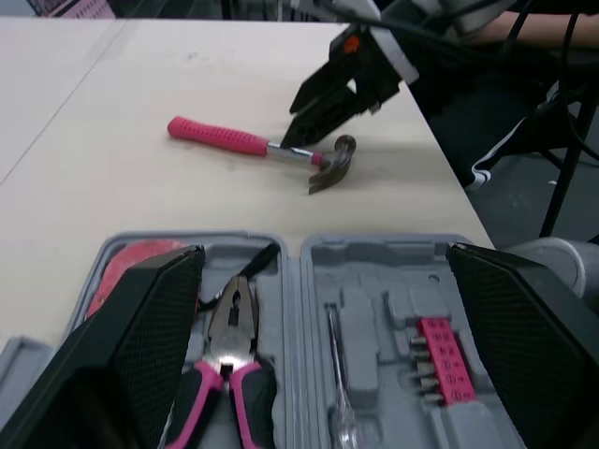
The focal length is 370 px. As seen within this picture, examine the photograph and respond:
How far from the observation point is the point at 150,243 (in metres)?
0.233

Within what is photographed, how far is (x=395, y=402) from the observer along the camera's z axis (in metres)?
0.183

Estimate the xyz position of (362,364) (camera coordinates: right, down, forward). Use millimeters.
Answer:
(33, 71, 188)

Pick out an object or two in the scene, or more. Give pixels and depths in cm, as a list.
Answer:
- pliers [231,346]: 19.5 cm

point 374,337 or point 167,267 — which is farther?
point 374,337

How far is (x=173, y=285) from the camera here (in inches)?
3.07

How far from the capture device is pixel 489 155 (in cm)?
90.2

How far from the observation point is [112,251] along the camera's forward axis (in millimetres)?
235

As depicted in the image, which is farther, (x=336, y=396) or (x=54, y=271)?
(x=54, y=271)

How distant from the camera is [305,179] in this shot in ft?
0.996

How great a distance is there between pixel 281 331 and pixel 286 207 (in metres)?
0.108

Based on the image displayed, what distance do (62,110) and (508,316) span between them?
1.467 ft

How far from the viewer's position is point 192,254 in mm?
93

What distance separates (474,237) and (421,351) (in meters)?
0.105

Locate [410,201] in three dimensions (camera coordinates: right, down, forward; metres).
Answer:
(0.087, -0.019, 0.287)

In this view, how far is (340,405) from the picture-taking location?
0.568ft

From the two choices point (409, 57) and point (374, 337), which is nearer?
point (374, 337)

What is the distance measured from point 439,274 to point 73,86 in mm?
438
